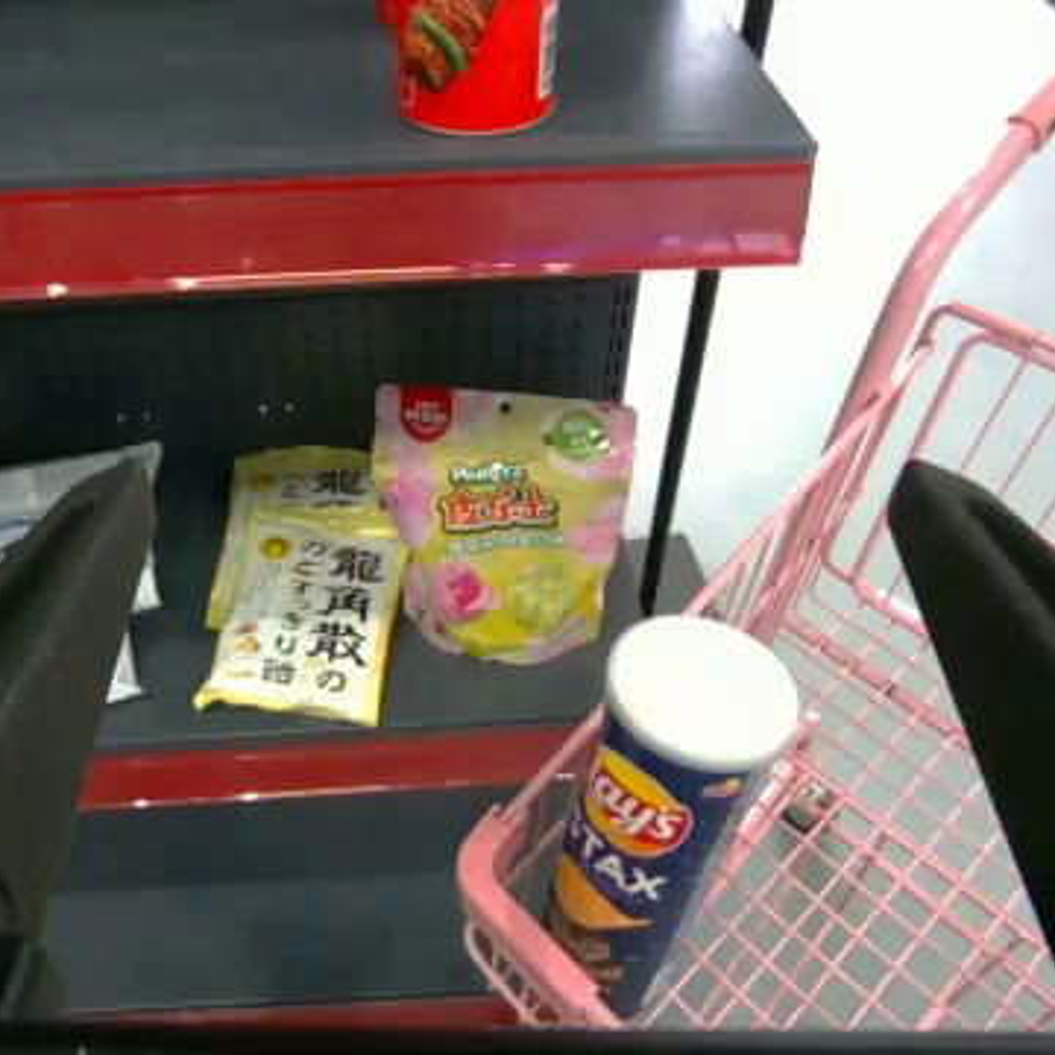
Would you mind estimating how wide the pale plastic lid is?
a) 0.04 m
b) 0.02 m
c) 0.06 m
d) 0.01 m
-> c
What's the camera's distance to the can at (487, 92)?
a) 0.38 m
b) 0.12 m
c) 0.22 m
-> a
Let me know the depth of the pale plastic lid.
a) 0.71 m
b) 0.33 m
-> b
